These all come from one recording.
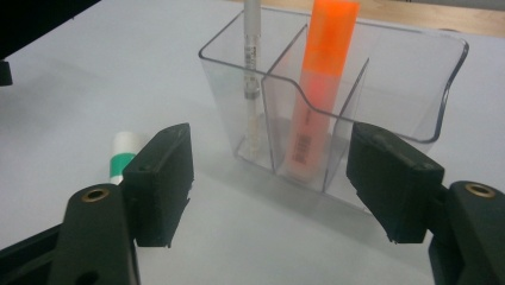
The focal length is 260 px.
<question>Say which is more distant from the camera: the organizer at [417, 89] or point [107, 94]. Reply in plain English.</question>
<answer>Comparing point [107, 94] and the organizer at [417, 89], the more distant object is point [107, 94].</answer>
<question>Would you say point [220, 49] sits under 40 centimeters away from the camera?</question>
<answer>yep</answer>
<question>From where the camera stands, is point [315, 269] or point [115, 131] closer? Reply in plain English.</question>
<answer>In the depth comparison of point [315, 269] and point [115, 131], the closer one is point [315, 269].</answer>
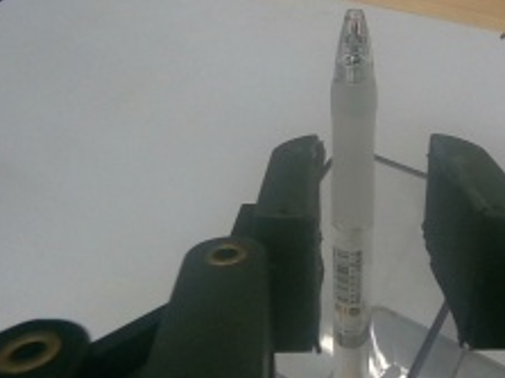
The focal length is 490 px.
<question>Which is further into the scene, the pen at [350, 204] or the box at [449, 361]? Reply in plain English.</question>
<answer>Of the two, the pen at [350, 204] and the box at [449, 361], the farther is the box.</answer>
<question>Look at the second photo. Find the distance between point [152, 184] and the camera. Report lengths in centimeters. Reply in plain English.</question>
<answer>From where the picture was taken, point [152, 184] is about 28.6 centimeters away.</answer>
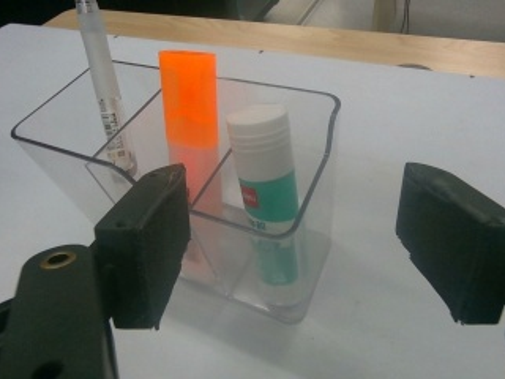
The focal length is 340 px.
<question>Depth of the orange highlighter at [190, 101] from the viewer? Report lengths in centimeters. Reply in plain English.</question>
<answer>The orange highlighter at [190, 101] appears at a camera distance of 15.0 centimeters.</answer>
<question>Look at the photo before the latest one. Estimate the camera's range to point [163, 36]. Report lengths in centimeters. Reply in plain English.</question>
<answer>The distance between the lens and point [163, 36] is 37.1 centimeters.</answer>
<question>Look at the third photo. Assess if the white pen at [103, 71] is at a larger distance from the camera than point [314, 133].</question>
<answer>yep</answer>
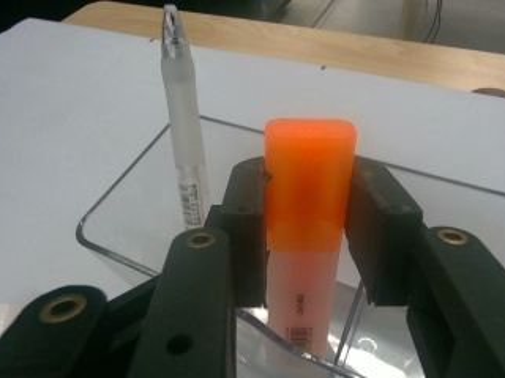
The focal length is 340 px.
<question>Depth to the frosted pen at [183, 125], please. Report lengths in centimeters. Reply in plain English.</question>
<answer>From where the picture was taken, the frosted pen at [183, 125] is about 12.7 centimeters away.</answer>
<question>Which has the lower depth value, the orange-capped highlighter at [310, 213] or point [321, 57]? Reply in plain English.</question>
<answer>Comparing the orange-capped highlighter at [310, 213] and point [321, 57], the smaller distance from the camera belongs to the orange-capped highlighter at [310, 213].</answer>
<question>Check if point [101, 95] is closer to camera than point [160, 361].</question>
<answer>nope</answer>
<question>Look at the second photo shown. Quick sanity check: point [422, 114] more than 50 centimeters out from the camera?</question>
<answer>nope</answer>
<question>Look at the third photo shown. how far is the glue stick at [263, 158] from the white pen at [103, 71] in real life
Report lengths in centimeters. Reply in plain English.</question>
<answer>The estimated distance from the glue stick at [263, 158] to the white pen at [103, 71] is 9.6 centimeters.</answer>
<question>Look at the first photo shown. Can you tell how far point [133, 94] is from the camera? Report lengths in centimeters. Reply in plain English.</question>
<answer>By my estimate, point [133, 94] is 29.6 centimeters from the camera.</answer>
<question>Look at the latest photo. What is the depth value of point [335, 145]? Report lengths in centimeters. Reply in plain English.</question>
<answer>Along the camera's viewing axis, point [335, 145] is 8.7 centimeters out.</answer>
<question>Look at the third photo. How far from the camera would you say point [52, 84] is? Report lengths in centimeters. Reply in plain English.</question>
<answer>In camera coordinates, point [52, 84] has a depth of 38.0 centimeters.</answer>
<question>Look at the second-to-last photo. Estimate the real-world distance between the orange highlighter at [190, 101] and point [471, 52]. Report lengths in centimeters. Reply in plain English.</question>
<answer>Point [471, 52] lies at a distance from the orange highlighter at [190, 101] of about 33.9 centimeters.</answer>
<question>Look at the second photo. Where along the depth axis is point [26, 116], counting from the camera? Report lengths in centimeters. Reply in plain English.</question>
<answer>The camera is separated from point [26, 116] by 35.3 centimeters.</answer>
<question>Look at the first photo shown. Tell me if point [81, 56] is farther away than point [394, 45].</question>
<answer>yep</answer>
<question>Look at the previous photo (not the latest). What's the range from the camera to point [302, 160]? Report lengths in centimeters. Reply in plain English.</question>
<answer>Point [302, 160] is at a depth of 15.8 centimeters.</answer>
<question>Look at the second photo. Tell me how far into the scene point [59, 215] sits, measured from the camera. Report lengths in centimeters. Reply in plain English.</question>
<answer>From the lens, point [59, 215] is about 28.9 centimeters away.</answer>
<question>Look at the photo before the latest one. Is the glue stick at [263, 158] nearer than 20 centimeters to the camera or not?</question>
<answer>yep</answer>
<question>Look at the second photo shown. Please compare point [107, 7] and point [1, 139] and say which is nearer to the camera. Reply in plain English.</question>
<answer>Of point [107, 7] and point [1, 139], the one in front from the camera's view is point [1, 139].</answer>
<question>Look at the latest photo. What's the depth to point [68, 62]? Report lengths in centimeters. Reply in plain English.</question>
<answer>The range from the camera to point [68, 62] is 38.4 centimeters.</answer>
